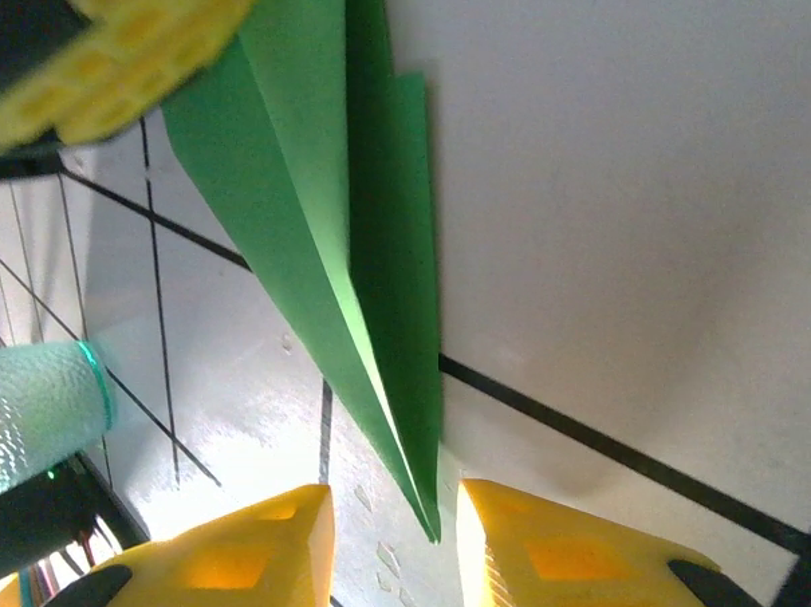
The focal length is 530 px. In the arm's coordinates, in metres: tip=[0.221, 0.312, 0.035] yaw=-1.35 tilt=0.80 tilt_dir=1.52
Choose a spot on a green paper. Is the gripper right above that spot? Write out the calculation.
Green paper: at (318, 188)
Where the gripper would land: (476, 455)
Offset right in the image ~ -0.036 m
Offset up in the image ~ 0.054 m
Image right, in the arm's axes = (cos(yaw), sin(yaw)) = (cos(-1.35), sin(-1.35)) = (0.219, -0.976)
Image up, in the arm's axes = (-sin(yaw), cos(yaw)) = (0.976, 0.219)
Move = offset right * image right + offset up * image up = -0.036 * (0.219, -0.976) + 0.054 * (0.976, 0.219) = (0.045, 0.047) m
New position = tip + move = (0.221, 0.312) + (0.045, 0.047) = (0.266, 0.359) m
Distance to move = sqrt(0.045**2 + 0.047**2) = 0.065 m
Lined up (within 0.02 m)? 0.065 >= 0.02, so no
